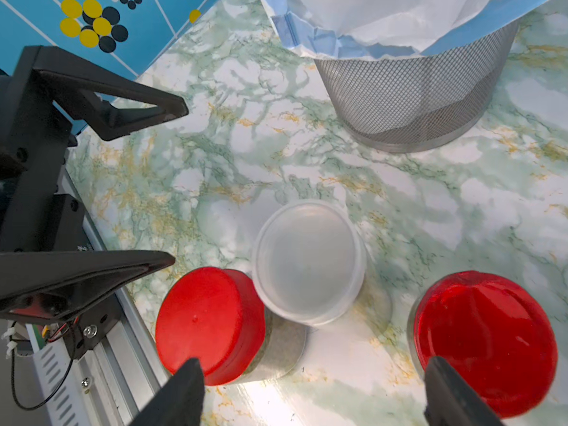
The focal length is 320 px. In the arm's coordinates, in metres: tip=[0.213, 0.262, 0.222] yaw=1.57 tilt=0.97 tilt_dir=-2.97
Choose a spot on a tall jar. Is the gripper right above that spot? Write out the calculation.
Tall jar: at (308, 260)
Going straight down, the gripper lands at: (369, 376)
Offset right in the picture ≈ -0.009 m
Offset up in the picture ≈ 0.045 m
Picture right, in the arm's axes = (cos(yaw), sin(yaw)) = (cos(1.57), sin(1.57)) = (0.001, 1.000)
Picture up, in the arm's axes = (-sin(yaw), cos(yaw)) = (-1.000, 0.001)
Move = offset right × picture right + offset up × picture up = -0.009 × (0.001, 1.000) + 0.045 × (-1.000, 0.001) = (-0.045, -0.009) m
New position = tip + move = (0.213, 0.262) + (-0.045, -0.009) = (0.168, 0.253) m
Length of the move = √((-0.045)² + (-0.009)²) = 0.046 m
Lined up (within 0.02 m)? 0.046 ≥ 0.02, so no
